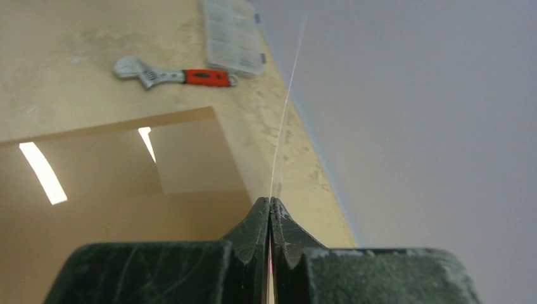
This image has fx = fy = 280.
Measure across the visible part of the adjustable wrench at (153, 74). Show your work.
Actual span: about 21.0 cm
Endpoints: (113, 68), (222, 86)
Apparent span = sqrt((222 - 113)^2 + (86 - 68)^2) = 110 px
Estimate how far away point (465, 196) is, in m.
0.517
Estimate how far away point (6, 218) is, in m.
0.343
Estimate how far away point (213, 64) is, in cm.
58.4
